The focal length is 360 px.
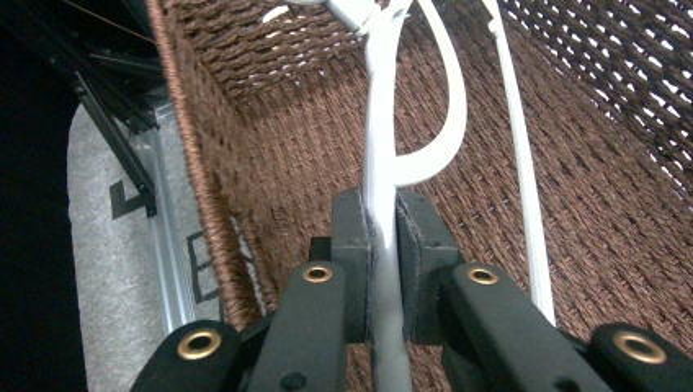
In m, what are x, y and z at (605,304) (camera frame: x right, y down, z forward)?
(0.157, 0.066, 0.213)

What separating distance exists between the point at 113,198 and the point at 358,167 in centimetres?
114.4

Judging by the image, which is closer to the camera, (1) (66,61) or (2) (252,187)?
(2) (252,187)

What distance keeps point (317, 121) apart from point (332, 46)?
7.0 centimetres

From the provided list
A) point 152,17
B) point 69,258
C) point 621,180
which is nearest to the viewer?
point 152,17

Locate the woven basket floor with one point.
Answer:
(286, 164)

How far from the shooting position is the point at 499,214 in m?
0.24

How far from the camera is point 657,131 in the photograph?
0.756 feet

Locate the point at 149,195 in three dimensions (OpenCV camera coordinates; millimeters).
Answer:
(-614, -4, 1100)

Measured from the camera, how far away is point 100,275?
40.69 inches

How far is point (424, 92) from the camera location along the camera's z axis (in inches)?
11.48

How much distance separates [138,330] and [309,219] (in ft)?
3.07

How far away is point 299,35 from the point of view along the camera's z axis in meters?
0.29

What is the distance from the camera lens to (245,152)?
0.28 metres

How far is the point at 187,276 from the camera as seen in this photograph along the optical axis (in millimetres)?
988

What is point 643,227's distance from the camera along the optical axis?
22.5 centimetres

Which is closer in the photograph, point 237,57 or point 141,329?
point 237,57

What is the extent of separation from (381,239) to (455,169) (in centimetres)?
18.3

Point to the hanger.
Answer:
(380, 123)
